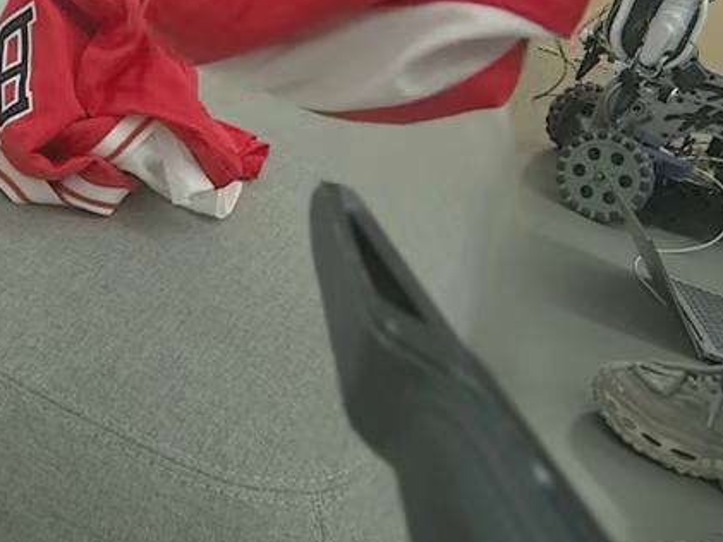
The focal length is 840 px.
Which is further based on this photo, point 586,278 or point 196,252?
point 586,278

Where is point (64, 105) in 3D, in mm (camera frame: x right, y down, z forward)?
(-155, -89, 418)

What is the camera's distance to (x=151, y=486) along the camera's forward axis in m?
0.353

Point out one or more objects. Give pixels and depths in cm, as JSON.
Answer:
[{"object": "jersey", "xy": [69, 100], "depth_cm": 42.0}]

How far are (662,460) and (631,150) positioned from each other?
0.864m

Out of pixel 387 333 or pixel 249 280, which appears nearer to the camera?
pixel 387 333

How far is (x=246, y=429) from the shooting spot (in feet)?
1.245

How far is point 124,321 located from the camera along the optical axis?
0.394 metres

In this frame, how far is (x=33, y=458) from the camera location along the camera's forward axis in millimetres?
349

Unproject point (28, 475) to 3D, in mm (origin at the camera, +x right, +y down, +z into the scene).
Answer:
(-142, 92, 348)

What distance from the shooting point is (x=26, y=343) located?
1.209 feet

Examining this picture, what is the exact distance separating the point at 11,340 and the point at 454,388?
325mm

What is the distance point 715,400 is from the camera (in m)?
1.088

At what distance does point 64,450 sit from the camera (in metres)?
0.351

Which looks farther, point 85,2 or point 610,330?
point 610,330

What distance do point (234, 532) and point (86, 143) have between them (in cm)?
21.0

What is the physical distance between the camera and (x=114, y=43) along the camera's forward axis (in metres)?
0.436

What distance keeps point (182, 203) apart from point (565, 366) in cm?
89.3
